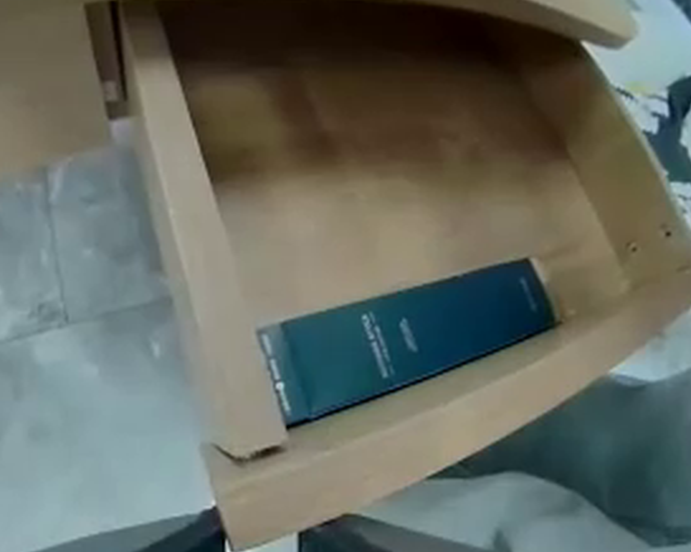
### How far is the spot at [21, 259] from me, looking through this camera, in millimeters? Digits only.
409

### What is the depth value of the spot at [153, 449], in millimeters? Digits only.
409

### Estimate the distance that separates the spot at [54, 332] and the spot at [140, 434]. Report lengths in millimeters. Digits only.
178

### The spot at [54, 332] is how far from the camera, in millimeters? Digits only.
401

